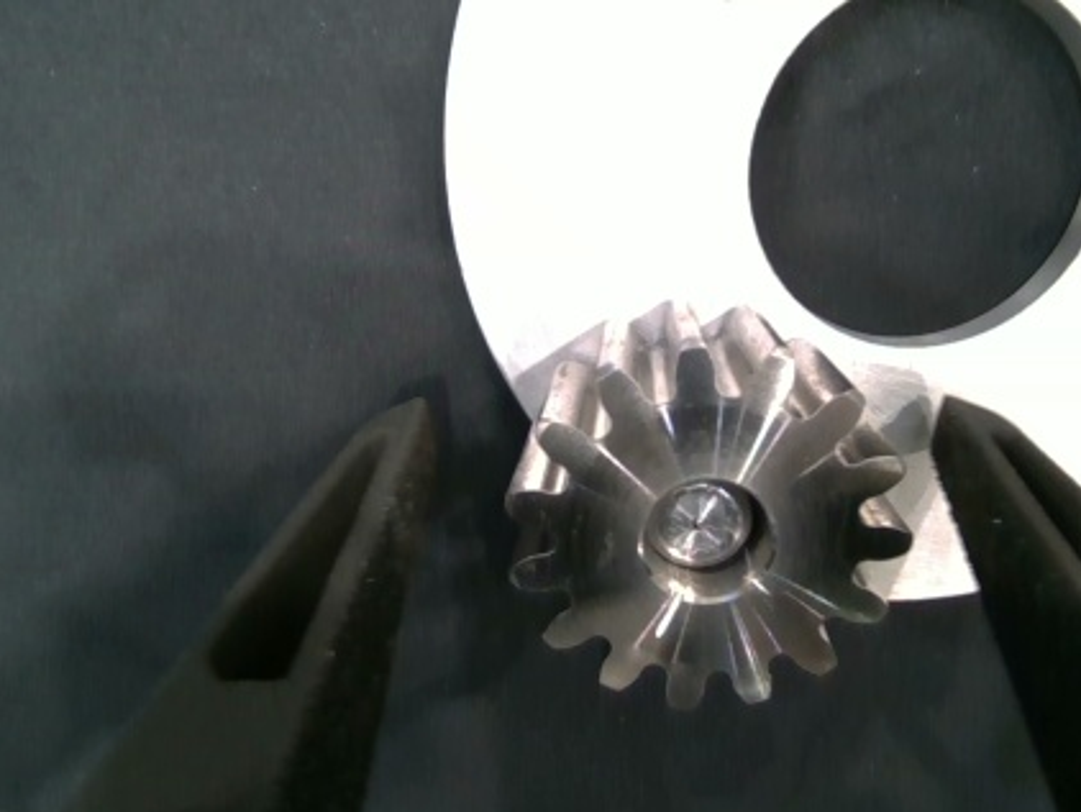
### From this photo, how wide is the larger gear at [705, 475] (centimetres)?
5

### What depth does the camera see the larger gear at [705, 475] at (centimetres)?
10

